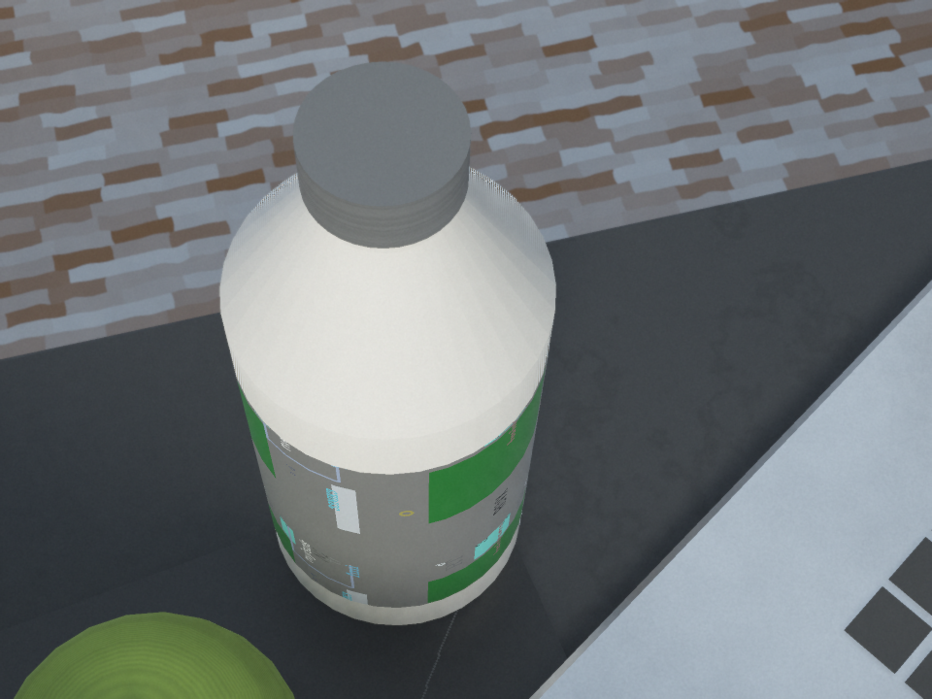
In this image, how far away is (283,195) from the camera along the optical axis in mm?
272

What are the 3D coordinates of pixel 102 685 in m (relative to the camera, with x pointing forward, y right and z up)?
(0.302, -0.076, -0.071)

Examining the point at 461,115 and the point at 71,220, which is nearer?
the point at 461,115

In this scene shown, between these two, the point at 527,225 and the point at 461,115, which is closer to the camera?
the point at 461,115

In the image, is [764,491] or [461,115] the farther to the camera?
[764,491]

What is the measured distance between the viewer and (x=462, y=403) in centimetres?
27.1

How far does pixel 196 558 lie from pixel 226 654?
0.07 metres

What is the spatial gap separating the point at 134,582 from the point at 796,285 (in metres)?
0.21

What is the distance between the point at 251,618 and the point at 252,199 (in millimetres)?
858

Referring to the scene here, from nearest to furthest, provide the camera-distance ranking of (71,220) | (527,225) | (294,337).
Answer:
1. (294,337)
2. (527,225)
3. (71,220)

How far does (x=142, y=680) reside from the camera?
30.3cm

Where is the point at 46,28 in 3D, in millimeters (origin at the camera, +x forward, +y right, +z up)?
(1280, -374, 286)

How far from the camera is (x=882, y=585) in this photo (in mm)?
371

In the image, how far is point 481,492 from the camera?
31.2 centimetres

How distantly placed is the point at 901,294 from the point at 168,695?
0.25 meters

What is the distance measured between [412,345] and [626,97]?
3.394 ft

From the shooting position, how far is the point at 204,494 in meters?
0.39

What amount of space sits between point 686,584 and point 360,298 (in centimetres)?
15.3

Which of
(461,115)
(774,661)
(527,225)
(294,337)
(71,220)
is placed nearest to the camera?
(461,115)

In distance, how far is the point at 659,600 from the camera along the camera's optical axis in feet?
1.21

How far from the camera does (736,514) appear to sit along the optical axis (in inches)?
14.93

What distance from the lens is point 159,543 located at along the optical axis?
0.39m

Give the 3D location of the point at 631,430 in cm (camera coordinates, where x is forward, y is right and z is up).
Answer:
(40.4, 4.7, -2.3)
